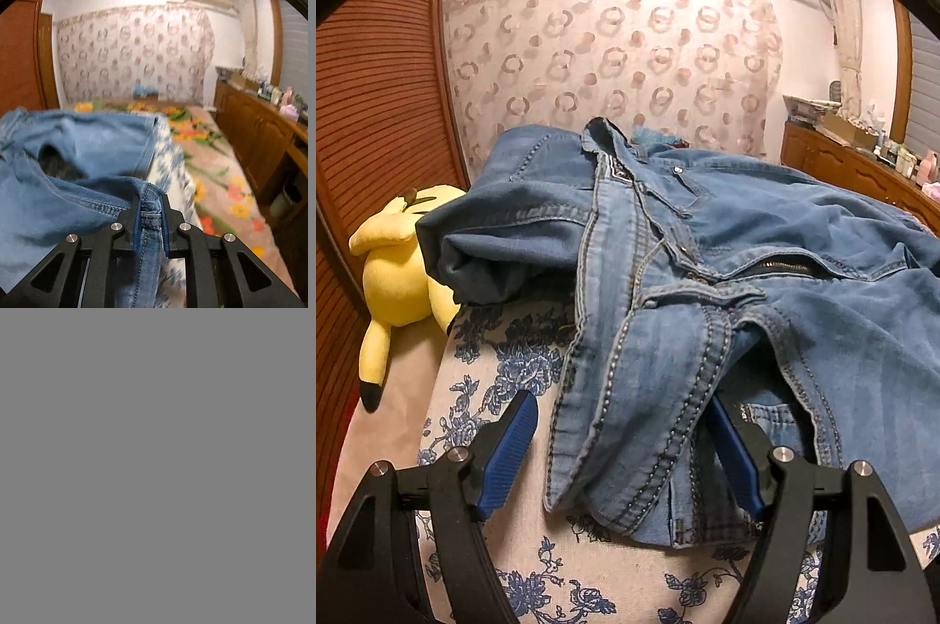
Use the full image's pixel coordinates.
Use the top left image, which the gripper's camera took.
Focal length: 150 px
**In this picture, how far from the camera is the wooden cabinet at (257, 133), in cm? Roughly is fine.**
100 cm from the camera.

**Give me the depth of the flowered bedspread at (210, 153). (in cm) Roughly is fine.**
Depth: 72 cm.

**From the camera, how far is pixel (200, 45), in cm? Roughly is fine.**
Roughly 147 cm from the viewpoint.

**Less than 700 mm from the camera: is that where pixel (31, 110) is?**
No

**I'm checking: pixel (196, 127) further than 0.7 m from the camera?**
Yes

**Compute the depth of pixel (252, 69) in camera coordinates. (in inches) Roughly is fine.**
Roughly 50 in.

